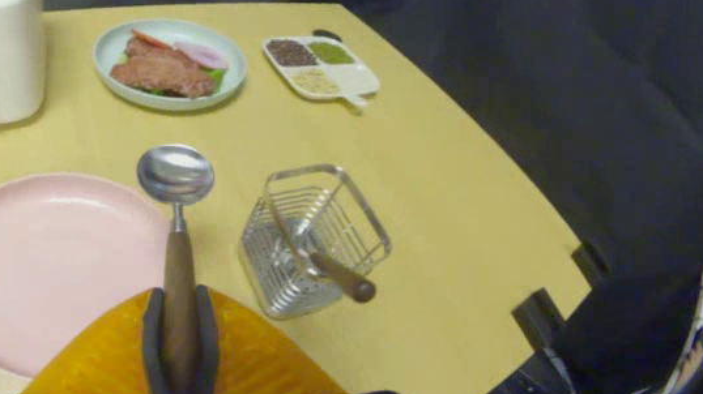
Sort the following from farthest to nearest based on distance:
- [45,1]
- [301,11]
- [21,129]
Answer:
[301,11], [45,1], [21,129]

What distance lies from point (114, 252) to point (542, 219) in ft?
1.827

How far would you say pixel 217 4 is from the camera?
0.685 meters

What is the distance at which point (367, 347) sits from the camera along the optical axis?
14.07 inches

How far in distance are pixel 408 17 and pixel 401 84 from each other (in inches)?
16.54

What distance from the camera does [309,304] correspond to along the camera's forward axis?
0.332 metres

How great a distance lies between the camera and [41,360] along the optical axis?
224mm

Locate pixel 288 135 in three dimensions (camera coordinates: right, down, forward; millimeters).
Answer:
(-75, -85, 504)

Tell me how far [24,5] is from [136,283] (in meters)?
0.299

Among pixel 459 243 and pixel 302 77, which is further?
pixel 302 77

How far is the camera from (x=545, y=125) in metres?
0.889

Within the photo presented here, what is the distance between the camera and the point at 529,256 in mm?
528

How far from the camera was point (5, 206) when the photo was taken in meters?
0.270

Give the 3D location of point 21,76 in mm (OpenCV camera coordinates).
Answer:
(-304, -126, 297)

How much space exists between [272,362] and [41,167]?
35.9cm

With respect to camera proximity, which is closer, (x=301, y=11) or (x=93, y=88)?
(x=93, y=88)

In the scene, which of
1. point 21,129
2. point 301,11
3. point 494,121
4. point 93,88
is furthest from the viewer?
point 494,121

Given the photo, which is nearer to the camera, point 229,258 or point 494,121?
point 229,258

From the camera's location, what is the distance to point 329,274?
10.20 inches

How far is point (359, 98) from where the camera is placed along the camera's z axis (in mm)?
598

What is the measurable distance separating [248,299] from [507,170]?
1.534ft

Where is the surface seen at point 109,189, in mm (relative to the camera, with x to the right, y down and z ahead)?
(-202, -2, 321)

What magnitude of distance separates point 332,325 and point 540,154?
75.0 centimetres
